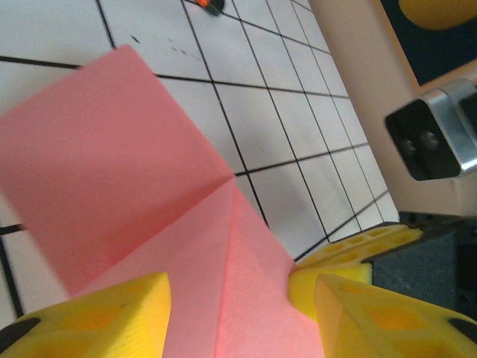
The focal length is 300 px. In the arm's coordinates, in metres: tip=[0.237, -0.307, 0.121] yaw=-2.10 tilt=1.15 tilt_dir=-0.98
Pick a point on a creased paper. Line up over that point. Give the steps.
Creased paper: pixel (135, 165)
Where the gripper would land: (101, 310)
Error right in the picture ≈ -0.013 m (as if seen from straight overhead; perspective puts the point's pixel right of the landing spot)
Error up in the picture ≈ 0.071 m
Picture right, in the arm's axes = (cos(yaw), sin(yaw)) = (cos(-2.10), sin(-2.10)) = (-0.505, -0.863)
Picture up, in the arm's axes = (-sin(yaw), cos(yaw)) = (0.863, -0.505)
Move = error right × picture right + error up × picture up = -0.013 × (-0.505, -0.863) + 0.071 × (0.863, -0.505) = (0.068, -0.025) m
New position = tip + move = (0.237, -0.307) + (0.068, -0.025) = (0.305, -0.332) m
Distance to move = √(0.068² + (-0.025)²) = 0.072 m
Lined up before moving (within 0.02 m)? 0.072 ≥ 0.02, so no
